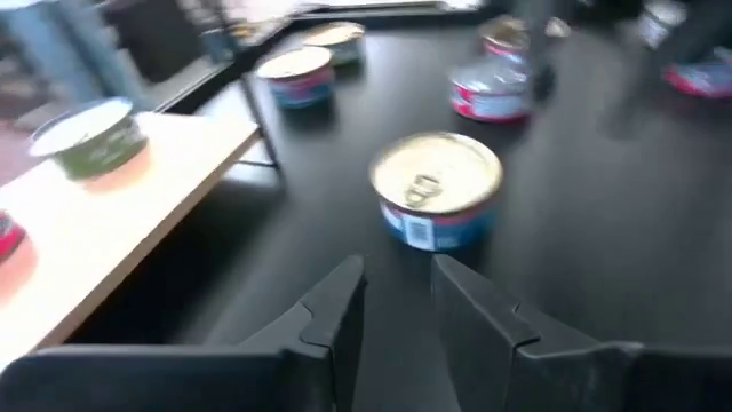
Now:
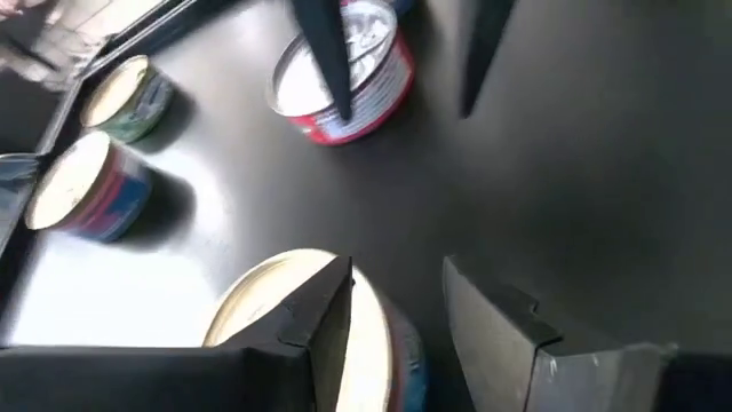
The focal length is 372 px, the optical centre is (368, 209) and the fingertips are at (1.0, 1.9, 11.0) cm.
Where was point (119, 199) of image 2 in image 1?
[316, 88]
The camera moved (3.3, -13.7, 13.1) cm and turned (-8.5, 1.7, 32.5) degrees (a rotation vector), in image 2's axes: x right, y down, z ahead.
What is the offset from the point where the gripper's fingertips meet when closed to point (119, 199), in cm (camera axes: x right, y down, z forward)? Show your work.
Match in image 1: (316, 88)
Lens distortion: small
Without the rotation = (316, 88) rotated by (8.5, -1.7, -32.5) degrees = (226, 80)
Parallax in y = 80 - 199 = -119 px
Pixels from centre = 80 - 209 = -129 px
Depth = (focal length * move down - pixels from centre * move ahead) / parallax = (372 * (-13.7) - (-129) * 13.1) / (-119) = (-5096.4 - (-1689.9)) / (-119) = -3406.5 / (-119) = 28.6 cm
Right of the camera ~ -19.4 cm
Down from the camera ~ -0.8 cm
From the fingertips = (right, down, depth) - fingertips = (-19.4, -0.8, 28.6) - (1.0, 1.9, 11.0) = (-20.4, -2.7, 17.6) cm
Is that point where the fingertips would close? no
